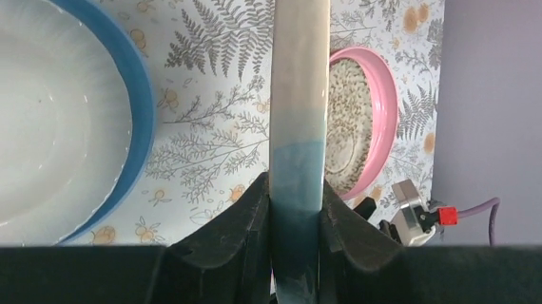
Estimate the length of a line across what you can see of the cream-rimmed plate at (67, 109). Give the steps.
Physical size ≈ 15.4 cm
Edges: (66, 12), (66, 235)
Apparent size = 235 - 12 = 223 px
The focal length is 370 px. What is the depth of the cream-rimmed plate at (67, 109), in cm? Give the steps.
Distance = focal length · physical size / apparent size = 370 · 15.4 / 223 = 25.6 cm
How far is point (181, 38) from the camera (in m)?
0.340
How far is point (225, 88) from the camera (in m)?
0.382
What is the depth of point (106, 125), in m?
0.276
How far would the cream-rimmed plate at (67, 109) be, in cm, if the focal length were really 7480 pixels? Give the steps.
Distance = focal length · physical size / apparent size = 7480 · 15.4 / 223 = 516.6 cm
